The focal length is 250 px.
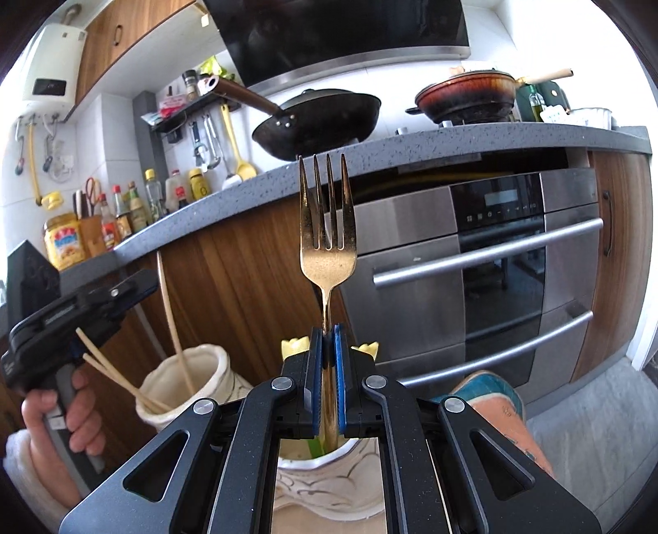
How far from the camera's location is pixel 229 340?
18.32 inches

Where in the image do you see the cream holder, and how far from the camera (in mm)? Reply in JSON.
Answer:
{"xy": [193, 374], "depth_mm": 169}

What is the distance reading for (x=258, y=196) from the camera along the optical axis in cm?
34.1

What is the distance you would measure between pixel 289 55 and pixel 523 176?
83.0 cm

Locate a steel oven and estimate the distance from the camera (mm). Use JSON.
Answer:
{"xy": [494, 255], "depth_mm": 316}

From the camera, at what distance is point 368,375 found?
0.085 meters

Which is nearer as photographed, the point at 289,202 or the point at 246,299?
the point at 289,202

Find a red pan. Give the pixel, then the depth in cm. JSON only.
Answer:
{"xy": [469, 95], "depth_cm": 42.8}

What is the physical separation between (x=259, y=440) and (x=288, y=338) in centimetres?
40.5

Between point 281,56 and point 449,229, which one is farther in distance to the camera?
point 281,56

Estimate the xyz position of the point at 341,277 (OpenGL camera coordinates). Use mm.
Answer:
(7, -4, -148)

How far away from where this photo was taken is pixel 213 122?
80.0cm

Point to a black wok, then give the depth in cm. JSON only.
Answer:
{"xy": [321, 119], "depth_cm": 48.9}

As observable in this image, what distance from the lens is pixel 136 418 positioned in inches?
14.07

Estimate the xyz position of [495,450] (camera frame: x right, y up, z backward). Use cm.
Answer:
(4.4, -4.8, -4.4)

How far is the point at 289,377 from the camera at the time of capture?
87 mm

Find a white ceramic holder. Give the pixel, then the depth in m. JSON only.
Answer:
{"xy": [329, 481], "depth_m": 0.105}

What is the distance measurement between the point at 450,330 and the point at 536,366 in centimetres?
29.9

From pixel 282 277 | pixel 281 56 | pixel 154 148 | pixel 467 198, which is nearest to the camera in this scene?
pixel 467 198

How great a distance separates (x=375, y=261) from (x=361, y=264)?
2.2 centimetres

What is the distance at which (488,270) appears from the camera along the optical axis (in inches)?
14.58

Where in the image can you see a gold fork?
(327, 247)

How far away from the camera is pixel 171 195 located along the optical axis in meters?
0.789
